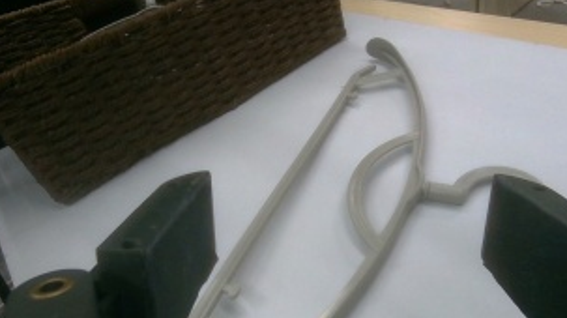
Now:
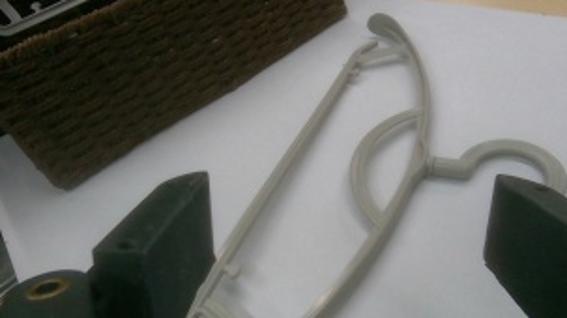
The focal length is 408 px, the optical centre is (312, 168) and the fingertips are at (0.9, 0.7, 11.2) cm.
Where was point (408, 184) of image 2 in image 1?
[404, 208]
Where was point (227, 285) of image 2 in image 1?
[226, 304]
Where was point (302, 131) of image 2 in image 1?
[301, 153]
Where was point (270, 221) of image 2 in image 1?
[269, 242]
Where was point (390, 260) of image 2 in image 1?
[386, 283]
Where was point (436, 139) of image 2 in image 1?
[432, 164]
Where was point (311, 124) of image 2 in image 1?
[310, 146]
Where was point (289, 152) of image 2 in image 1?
[288, 173]
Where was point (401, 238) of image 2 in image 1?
[397, 260]
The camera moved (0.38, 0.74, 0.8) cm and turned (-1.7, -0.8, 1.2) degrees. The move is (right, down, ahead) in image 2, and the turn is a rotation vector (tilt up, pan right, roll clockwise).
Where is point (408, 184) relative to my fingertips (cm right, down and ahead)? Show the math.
In image 1: (404, 208)
Lens distortion: small
Corrected for the turn = (404, 208) rotated by (1.7, 0.8, -1.2) degrees = (410, 194)
Shift in y = 194 − 184 = 10 px
Pixels from centre = 194 − 168 = 26 px
Depth = (focal length × move down − pixels from centre × move ahead) / shift = (408 × 0.74 − 26 × 0.8) / 10 = (301.92 − 20.8) / 10 = 281.12 / 10 = 28.1 cm
Right of the camera = (x − centre x) × depth / focal length = (408 − 312) × 28.1 / 408 = 6.6 cm
Down from the camera = (y − centre y) × depth / focal length = (184 − 168) × 28.1 / 408 = 1.1 cm
From the fingertips = (right, down, depth) − fingertips = (6.6, 1.1, 28.1) − (0.9, 0.7, 11.2) = (5.7, 0.4, 16.9) cm
Between the fingers? no
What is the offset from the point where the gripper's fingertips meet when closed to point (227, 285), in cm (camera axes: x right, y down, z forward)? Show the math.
In image 1: (226, 304)
Lens distortion: small
Corrected for the turn = (226, 304) rotated by (1.7, 0.8, -1.2) degrees = (235, 292)
Shift in x = 235 − 227 = 8 px, too small to triangulate
Depth by eye ≈ 25.3 cm
Right of the camera = (x − centre x) × depth / focal length = (227 − 312) × 25.3 / 408 = -5.3 cm
Down from the camera = (y − centre y) × depth / focal length = (285 − 168) × 25.3 / 408 = 7.3 cm
From the fingertips = (right, down, depth) − fingertips = (-5.3, 7.3, 25.3) − (0.9, 0.7, 11.2) = (-6.2, 6.6, 14.1) cm
Between the fingers? no
